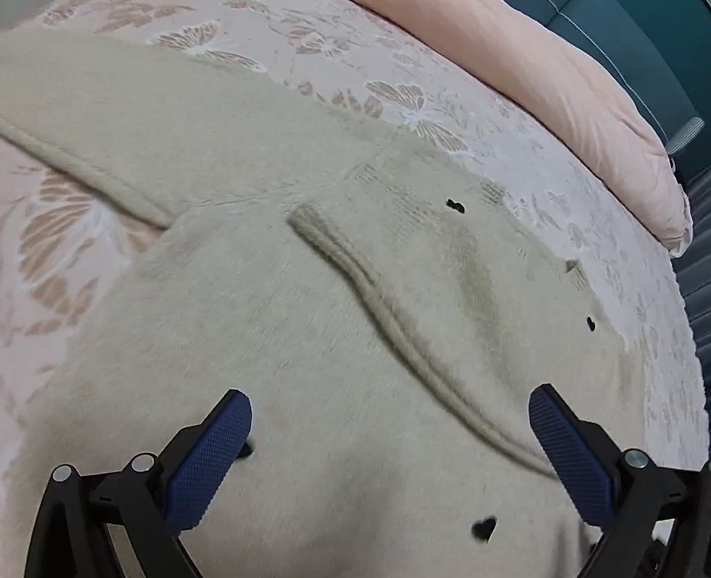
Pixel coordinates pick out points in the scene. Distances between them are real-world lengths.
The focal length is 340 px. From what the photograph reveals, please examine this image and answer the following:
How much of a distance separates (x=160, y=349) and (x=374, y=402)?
4.61 inches

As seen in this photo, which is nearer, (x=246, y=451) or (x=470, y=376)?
(x=246, y=451)

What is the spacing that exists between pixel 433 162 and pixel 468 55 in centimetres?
47.7

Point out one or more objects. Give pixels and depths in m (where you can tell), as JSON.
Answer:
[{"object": "pink bedspread", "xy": [300, 34], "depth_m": 0.353}, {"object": "pink quilt", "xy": [527, 57], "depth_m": 0.563}, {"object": "fuzzy cream cardigan", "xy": [289, 328], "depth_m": 0.187}, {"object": "teal headboard", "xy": [637, 40]}]

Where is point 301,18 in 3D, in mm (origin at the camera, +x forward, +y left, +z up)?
(382, 92, 398)

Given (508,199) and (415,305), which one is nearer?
(415,305)

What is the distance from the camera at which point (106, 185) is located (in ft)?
0.551

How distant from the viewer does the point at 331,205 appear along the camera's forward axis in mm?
240

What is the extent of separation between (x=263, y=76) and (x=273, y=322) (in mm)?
250

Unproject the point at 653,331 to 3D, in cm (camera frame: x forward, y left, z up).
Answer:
(51.6, -62.7, -9.1)

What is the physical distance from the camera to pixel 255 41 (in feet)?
0.999

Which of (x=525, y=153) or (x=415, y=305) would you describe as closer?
(x=415, y=305)

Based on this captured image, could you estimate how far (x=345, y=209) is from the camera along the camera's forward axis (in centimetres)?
24.4

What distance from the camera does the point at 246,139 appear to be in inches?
9.31

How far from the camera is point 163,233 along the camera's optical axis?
0.590 feet

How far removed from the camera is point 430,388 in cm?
20.3

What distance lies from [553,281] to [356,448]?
0.965ft

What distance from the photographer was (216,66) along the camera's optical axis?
257mm
